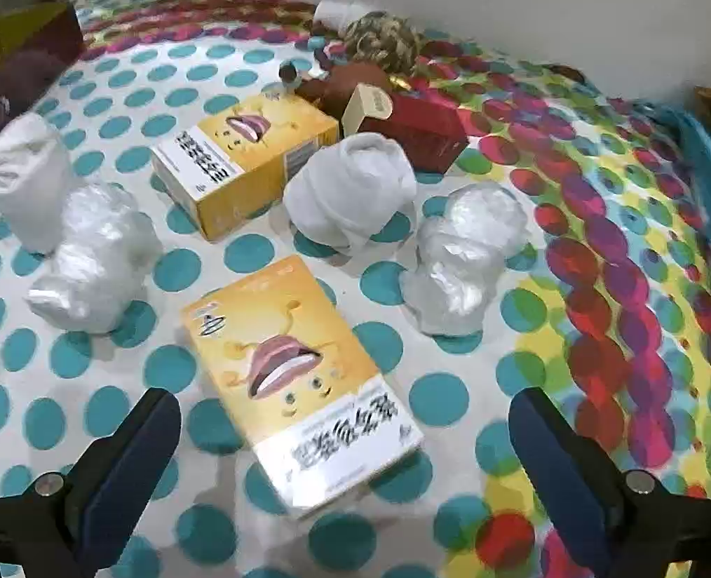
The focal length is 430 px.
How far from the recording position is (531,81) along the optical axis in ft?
0.98

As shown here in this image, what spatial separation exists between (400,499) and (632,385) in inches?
4.93

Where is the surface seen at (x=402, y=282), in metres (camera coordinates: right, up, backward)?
(0.021, 0.003, -0.191)

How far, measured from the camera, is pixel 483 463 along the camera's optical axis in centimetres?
15.6

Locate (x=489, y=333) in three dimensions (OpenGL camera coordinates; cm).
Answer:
(5.9, -2.0, -18.5)

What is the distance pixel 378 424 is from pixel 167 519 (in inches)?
3.53

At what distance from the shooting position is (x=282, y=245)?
0.662 ft

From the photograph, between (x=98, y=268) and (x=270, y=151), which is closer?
(x=98, y=268)

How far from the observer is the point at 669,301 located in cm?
20.2

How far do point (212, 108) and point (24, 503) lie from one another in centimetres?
25.5

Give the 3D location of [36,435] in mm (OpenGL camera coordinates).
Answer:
(-138, -66, -143)

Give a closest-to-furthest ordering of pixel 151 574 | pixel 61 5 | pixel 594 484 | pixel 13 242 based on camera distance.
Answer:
1. pixel 594 484
2. pixel 151 574
3. pixel 13 242
4. pixel 61 5

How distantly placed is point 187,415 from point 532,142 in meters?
0.26

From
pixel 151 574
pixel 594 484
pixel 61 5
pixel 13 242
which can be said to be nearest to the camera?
pixel 594 484

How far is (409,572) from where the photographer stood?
13.4 cm

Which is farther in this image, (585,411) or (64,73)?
(64,73)

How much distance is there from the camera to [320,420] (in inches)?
5.23

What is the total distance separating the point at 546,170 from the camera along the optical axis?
246mm

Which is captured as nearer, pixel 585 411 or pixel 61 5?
pixel 585 411

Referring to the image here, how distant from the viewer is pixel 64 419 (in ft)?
0.49

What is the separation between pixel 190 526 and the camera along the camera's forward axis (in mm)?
136

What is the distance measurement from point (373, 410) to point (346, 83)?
0.17 metres

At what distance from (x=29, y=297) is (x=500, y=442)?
0.20 meters
